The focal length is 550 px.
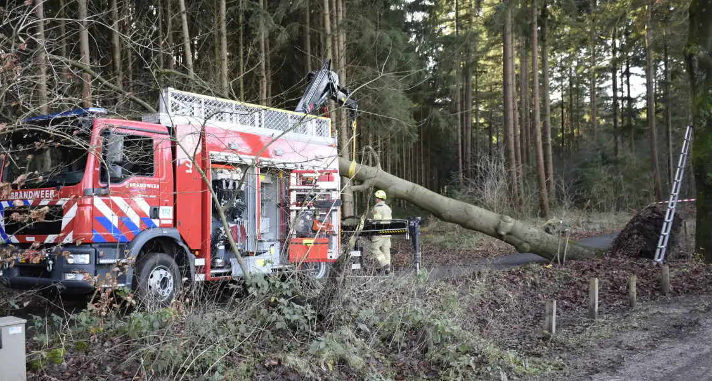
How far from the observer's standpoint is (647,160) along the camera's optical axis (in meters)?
30.6

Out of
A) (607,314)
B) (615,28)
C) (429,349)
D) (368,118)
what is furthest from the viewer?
(368,118)

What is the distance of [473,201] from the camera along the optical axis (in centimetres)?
1914

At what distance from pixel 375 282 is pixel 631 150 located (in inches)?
1138

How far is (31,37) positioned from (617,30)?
14.2 metres

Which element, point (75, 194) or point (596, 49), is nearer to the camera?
point (75, 194)

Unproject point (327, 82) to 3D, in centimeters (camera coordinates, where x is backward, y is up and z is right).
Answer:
(-1038, 203, -54)

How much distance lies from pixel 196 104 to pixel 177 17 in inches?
284

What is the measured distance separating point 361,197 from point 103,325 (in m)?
25.3

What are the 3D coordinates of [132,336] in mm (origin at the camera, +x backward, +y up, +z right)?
(-4795, -1276, -1957)

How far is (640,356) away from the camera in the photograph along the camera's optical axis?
20.3 ft

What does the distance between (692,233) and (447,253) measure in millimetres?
8150

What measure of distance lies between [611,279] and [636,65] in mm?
26787

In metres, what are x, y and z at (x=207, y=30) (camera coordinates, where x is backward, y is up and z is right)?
(-15.31, 4.46, -4.15)

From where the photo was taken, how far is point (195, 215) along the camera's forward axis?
25.6 feet

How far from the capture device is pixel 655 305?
8485 mm

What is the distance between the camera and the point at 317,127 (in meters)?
10.1

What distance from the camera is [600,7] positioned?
1542 cm

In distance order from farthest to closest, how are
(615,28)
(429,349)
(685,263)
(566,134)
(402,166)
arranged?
(566,134) → (402,166) → (615,28) → (685,263) → (429,349)

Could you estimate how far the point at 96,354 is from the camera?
185 inches

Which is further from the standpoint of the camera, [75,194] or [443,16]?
[443,16]

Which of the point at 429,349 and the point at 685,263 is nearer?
the point at 429,349

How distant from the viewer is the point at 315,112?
11069 mm
